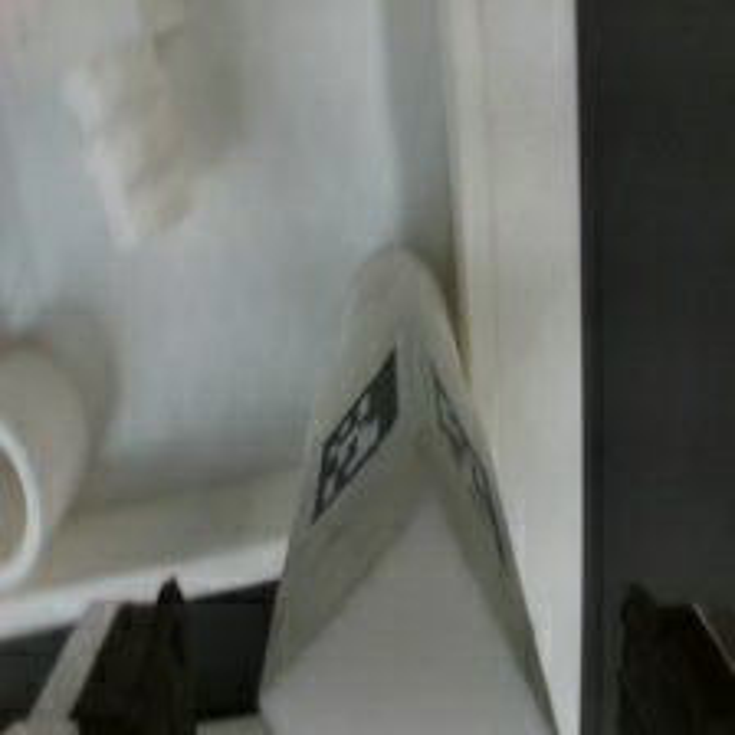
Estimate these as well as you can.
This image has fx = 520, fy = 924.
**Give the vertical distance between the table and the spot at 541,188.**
~2.9 cm

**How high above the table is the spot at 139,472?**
~0.0 cm

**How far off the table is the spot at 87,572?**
~2.1 cm

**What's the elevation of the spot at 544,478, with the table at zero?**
~3.0 cm

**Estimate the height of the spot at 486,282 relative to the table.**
~2.9 cm

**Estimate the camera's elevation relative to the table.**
~15.0 cm

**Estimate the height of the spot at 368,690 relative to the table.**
~9.4 cm

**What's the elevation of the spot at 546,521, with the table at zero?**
~3.0 cm

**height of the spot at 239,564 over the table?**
~2.6 cm

